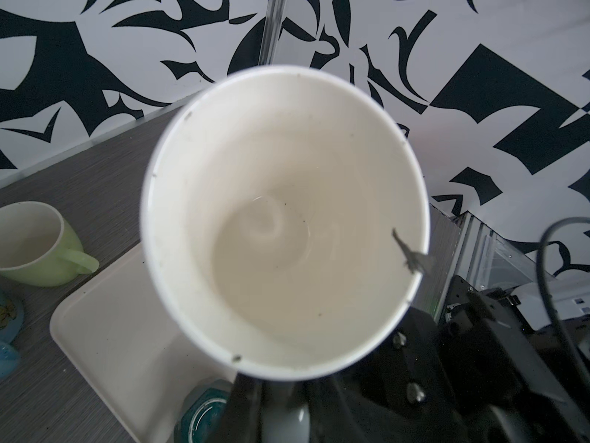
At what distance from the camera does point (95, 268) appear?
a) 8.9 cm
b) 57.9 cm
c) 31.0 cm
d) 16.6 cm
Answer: c)
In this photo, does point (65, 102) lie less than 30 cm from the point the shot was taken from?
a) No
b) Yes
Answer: a)
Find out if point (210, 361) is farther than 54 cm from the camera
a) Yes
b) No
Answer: b)
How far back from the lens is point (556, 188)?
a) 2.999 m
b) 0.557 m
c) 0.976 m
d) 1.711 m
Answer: b)
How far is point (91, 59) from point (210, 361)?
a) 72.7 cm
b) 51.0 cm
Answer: b)
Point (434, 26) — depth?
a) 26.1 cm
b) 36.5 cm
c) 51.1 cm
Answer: c)
